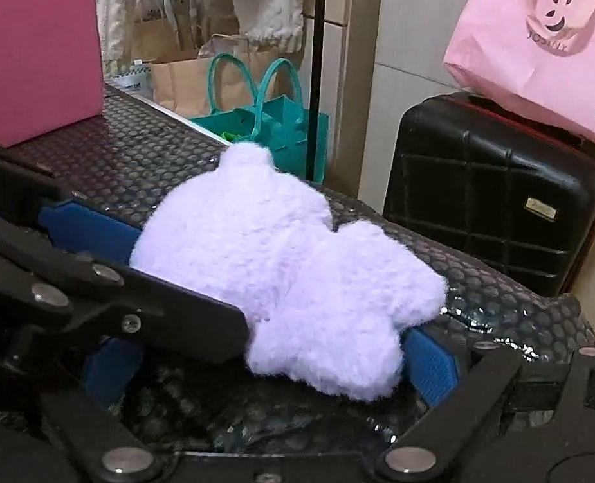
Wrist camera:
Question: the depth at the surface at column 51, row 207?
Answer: 145 mm

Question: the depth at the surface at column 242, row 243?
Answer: 136 mm

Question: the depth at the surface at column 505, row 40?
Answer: 651 mm

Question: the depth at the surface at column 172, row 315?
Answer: 111 mm

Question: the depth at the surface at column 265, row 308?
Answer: 130 mm

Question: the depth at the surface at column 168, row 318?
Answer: 110 mm

